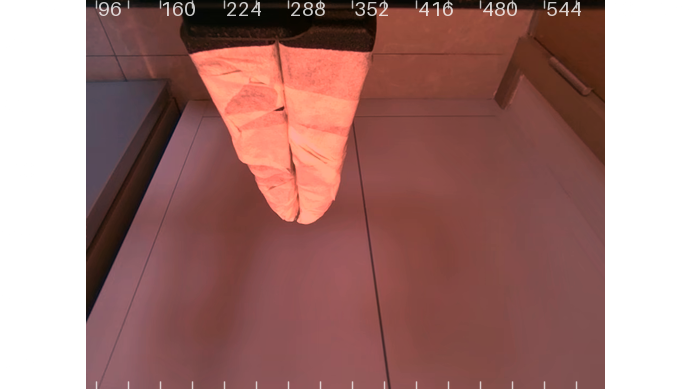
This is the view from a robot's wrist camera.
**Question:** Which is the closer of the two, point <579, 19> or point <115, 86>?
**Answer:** Point <579, 19>

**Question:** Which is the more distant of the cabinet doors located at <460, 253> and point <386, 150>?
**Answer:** Point <386, 150>

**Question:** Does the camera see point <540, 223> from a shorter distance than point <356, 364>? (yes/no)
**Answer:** No

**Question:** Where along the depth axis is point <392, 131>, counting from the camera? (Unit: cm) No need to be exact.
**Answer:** 103 cm

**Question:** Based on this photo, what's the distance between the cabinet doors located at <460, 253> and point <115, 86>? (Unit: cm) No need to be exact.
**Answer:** 106 cm

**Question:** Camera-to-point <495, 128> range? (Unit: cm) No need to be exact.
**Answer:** 104 cm

